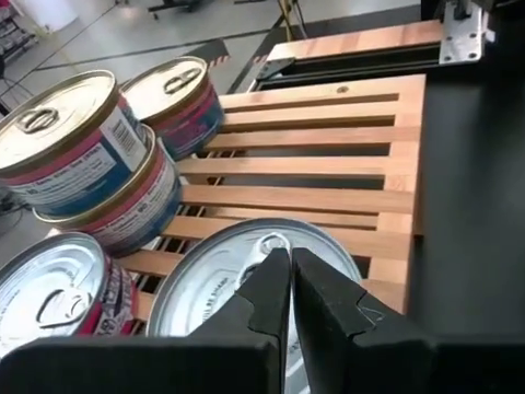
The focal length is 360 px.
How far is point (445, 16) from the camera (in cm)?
55.1
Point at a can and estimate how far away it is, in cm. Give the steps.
Position in the image: (63, 151)
Edges: (7, 185), (125, 116)
Apparent span = √((125 − 7)² + (185 − 116)²) = 137 px
True span ≈ 6.5 cm
Depth = focal length × true span / apparent span = 360 × 6.5 / 137 = 17.1 cm
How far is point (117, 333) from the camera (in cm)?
16.7
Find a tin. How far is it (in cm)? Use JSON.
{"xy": [171, 94], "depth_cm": 25.3}
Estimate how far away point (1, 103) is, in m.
2.84
